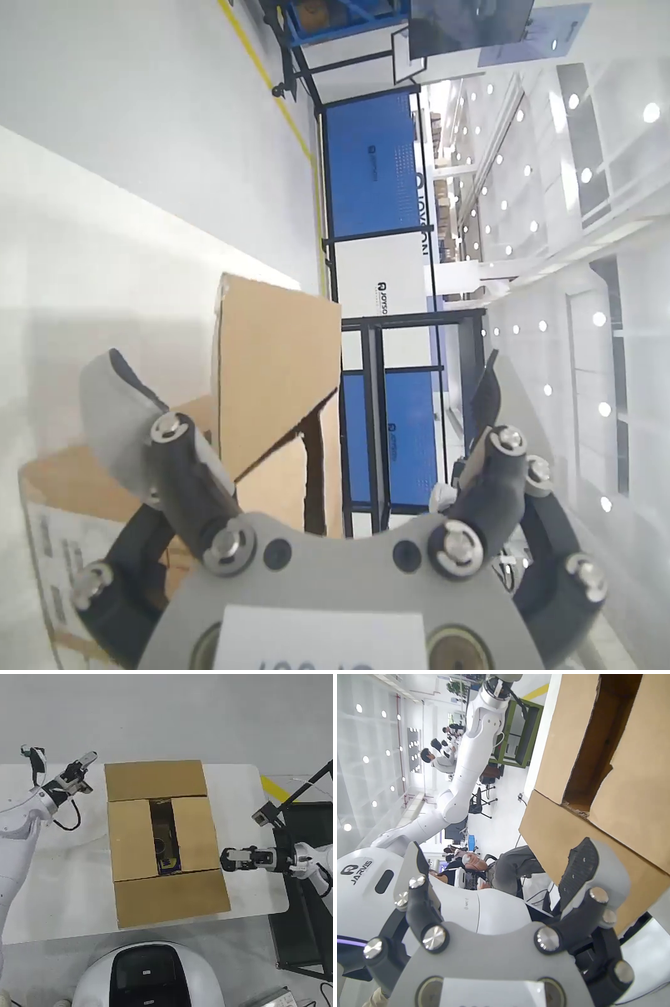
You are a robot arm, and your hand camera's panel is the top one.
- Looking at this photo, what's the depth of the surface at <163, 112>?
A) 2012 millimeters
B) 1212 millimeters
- B
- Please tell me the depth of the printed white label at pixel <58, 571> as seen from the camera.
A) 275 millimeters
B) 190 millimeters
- B
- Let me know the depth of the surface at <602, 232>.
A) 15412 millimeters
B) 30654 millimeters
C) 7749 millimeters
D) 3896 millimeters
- D
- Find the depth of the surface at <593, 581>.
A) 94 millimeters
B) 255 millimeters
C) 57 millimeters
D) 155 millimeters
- C
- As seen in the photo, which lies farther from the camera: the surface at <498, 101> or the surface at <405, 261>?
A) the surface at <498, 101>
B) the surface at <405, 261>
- A
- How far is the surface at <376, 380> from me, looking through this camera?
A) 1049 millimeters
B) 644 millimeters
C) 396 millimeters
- A
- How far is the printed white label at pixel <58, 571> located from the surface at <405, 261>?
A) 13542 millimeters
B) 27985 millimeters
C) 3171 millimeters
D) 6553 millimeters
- C
